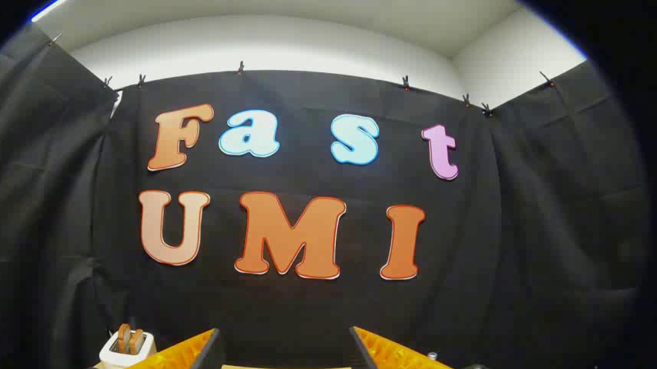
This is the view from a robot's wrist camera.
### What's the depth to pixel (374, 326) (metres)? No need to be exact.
~0.70 m

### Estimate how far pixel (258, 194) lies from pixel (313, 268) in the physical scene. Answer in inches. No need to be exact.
~12 in

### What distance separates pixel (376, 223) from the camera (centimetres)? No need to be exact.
~77 cm

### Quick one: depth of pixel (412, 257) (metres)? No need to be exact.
~0.76 m

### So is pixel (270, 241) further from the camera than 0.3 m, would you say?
yes

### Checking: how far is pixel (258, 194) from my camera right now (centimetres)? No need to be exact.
~73 cm

